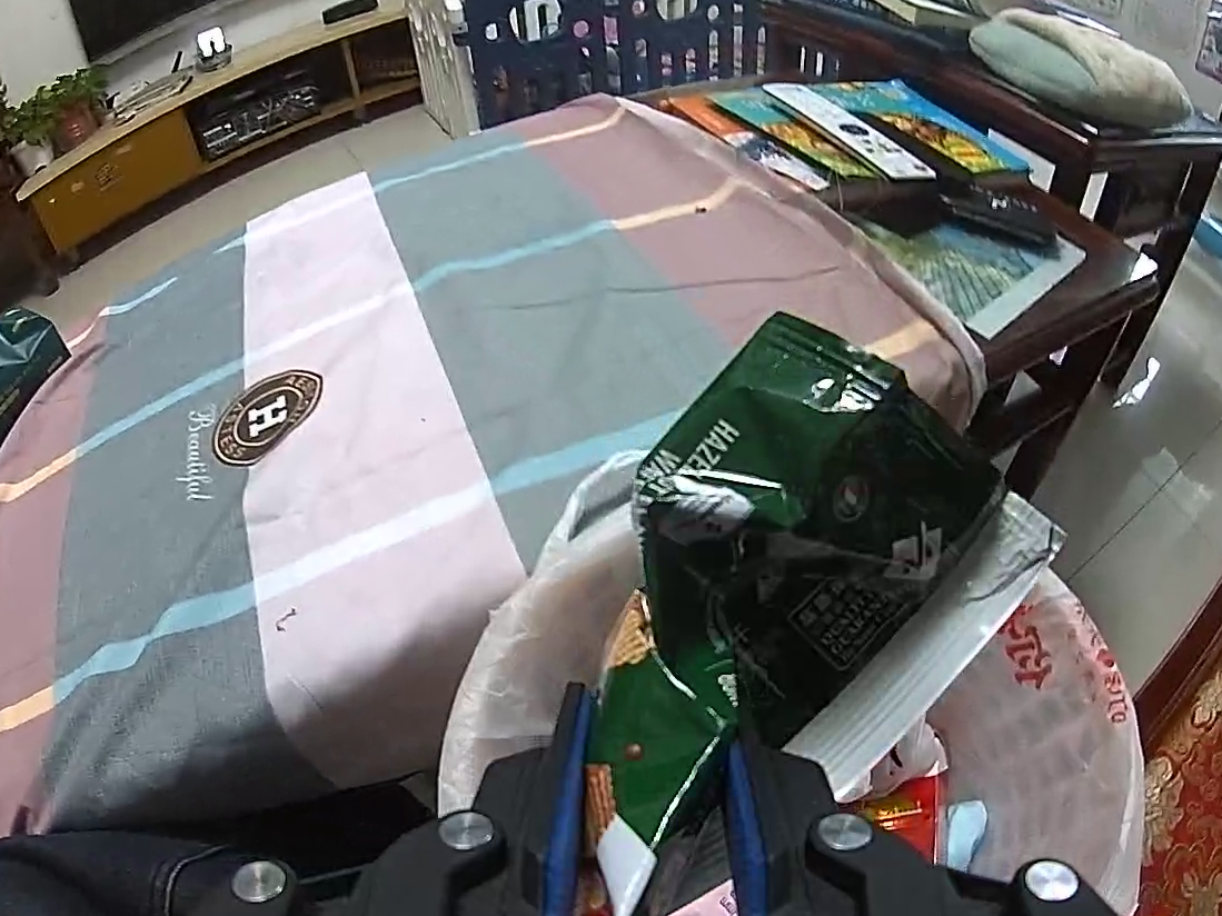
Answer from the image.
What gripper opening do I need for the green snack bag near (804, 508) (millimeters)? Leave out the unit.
59
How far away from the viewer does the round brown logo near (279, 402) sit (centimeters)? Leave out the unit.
37.0
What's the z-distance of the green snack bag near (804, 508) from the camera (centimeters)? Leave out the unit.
10.5
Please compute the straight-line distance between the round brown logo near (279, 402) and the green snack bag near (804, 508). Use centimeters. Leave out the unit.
37.3
